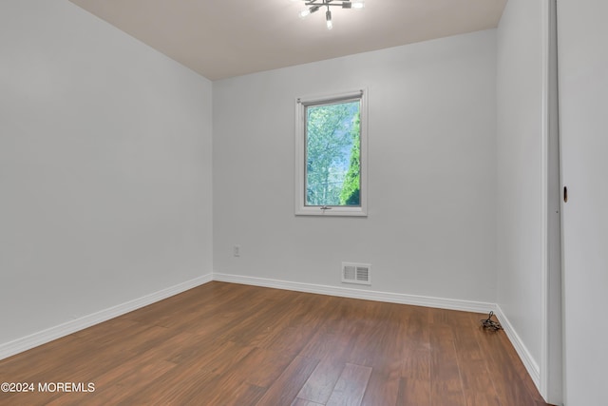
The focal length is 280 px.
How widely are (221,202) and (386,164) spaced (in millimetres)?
2061

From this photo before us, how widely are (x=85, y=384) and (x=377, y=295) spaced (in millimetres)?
2352

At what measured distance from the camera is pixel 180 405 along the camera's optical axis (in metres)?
1.39

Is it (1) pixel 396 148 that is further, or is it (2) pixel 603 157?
(1) pixel 396 148

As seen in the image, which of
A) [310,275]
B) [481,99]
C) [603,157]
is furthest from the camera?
[310,275]

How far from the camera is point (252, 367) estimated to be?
67.7 inches

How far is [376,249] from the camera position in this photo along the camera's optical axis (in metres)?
2.91

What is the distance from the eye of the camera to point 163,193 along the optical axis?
3.03 m

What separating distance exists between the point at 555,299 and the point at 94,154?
326 centimetres

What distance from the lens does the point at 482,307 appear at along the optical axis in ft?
8.39

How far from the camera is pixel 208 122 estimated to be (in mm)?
3641

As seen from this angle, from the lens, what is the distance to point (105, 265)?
2.46 m

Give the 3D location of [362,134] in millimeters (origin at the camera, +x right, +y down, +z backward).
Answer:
(610, -714, -2973)

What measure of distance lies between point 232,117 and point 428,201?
2.50 m

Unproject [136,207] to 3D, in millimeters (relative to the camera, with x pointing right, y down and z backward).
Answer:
(-1607, 46, -2730)

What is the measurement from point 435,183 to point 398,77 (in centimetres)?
112

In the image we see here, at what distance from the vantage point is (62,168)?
2160 mm

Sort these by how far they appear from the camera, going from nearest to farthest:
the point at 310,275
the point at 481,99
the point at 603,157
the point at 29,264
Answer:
1. the point at 603,157
2. the point at 29,264
3. the point at 481,99
4. the point at 310,275

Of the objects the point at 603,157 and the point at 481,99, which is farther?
the point at 481,99

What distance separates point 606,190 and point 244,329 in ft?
7.31

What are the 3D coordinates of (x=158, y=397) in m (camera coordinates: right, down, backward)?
(-0.74, 0.99, -1.45)

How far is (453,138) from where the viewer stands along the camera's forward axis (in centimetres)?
265

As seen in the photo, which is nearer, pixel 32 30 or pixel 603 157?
pixel 603 157
